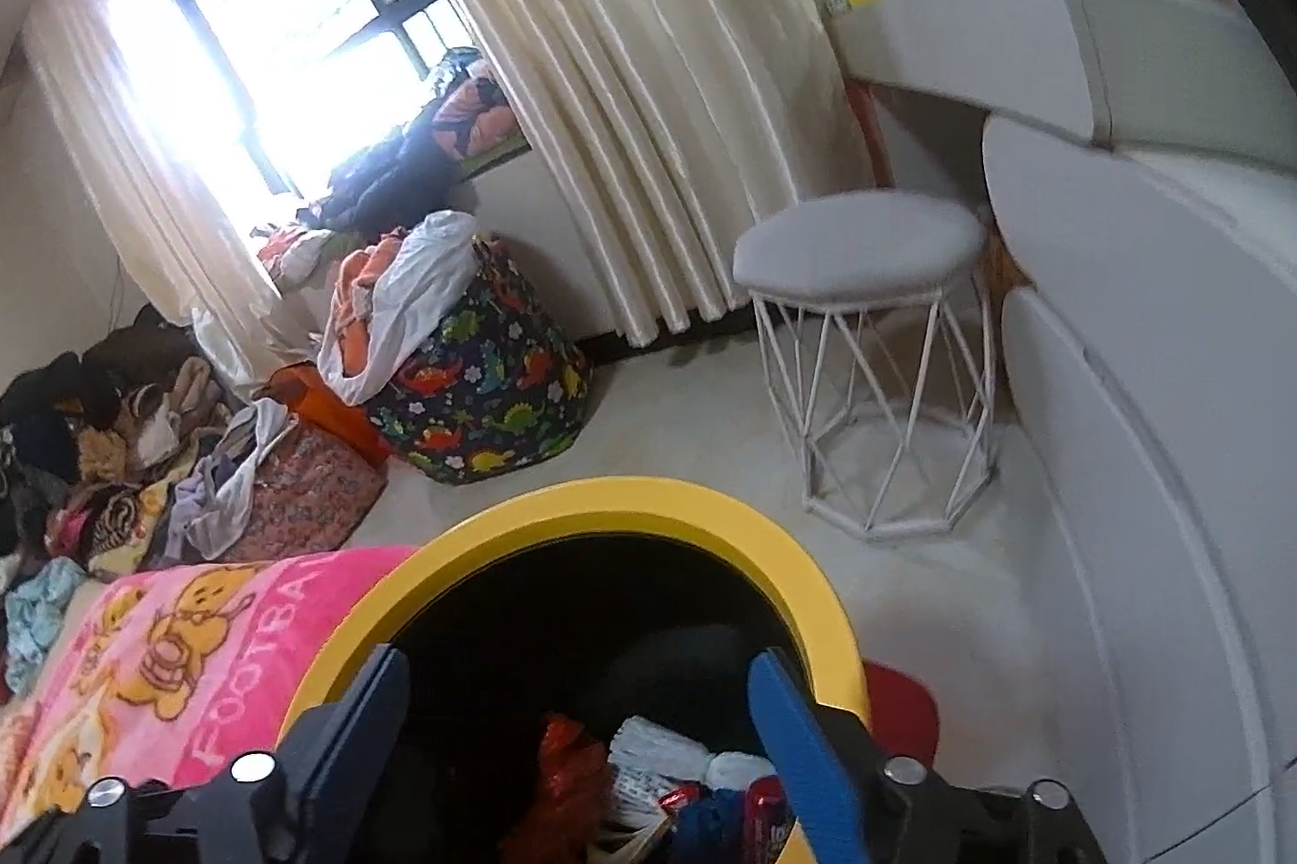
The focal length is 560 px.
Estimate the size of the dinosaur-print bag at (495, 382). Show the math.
Real size ≈ 49.2 cm
Edge pixels: (432, 477), (544, 311)
Apparent size = sqrt((544 - 432)^2 + (477 - 311)^2) = 200 px
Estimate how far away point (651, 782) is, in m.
0.355
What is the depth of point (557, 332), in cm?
130.6
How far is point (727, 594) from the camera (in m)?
0.248
